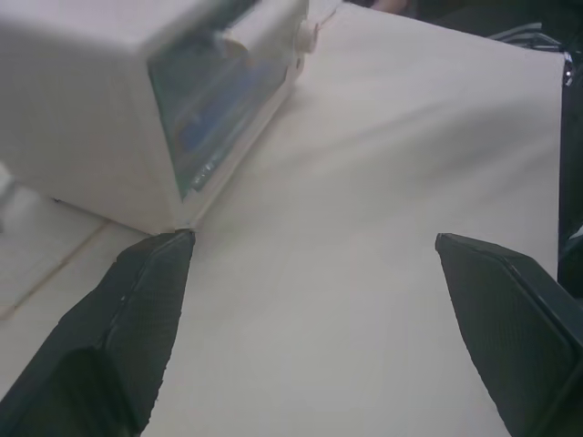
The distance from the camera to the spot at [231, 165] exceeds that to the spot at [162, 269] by 25.8 cm.
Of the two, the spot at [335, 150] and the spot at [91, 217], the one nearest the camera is the spot at [91, 217].
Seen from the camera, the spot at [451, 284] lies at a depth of 9.4 cm.
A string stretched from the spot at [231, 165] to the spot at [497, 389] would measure 29.4 cm.
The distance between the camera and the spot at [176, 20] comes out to 18.3 cm.
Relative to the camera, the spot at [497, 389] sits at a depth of 7.1 cm.
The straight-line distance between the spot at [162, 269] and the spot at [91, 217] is 28.7 cm.
